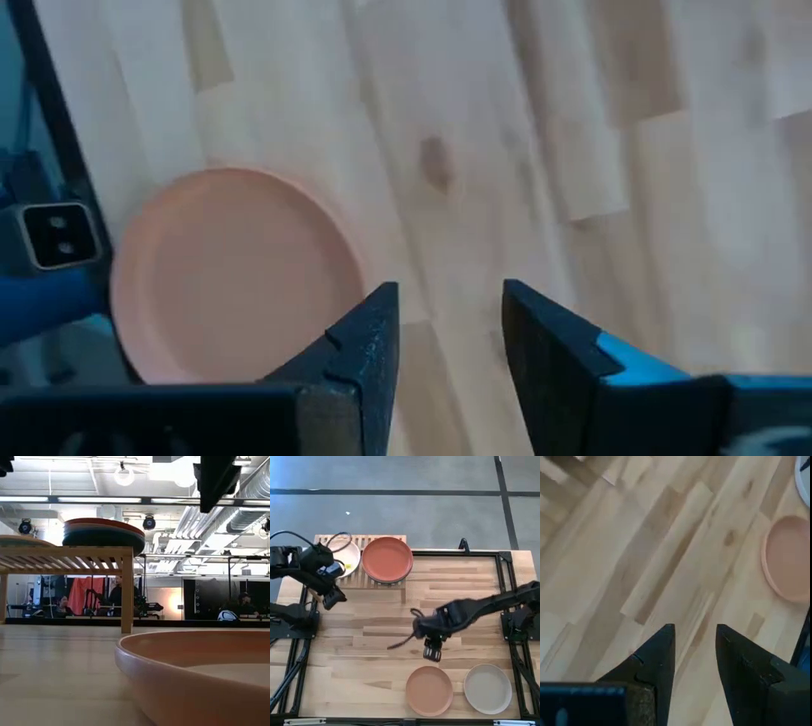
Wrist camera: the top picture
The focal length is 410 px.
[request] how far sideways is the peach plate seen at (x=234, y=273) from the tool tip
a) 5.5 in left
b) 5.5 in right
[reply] a) 5.5 in left
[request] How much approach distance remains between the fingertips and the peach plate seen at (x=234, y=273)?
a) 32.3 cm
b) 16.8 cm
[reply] b) 16.8 cm
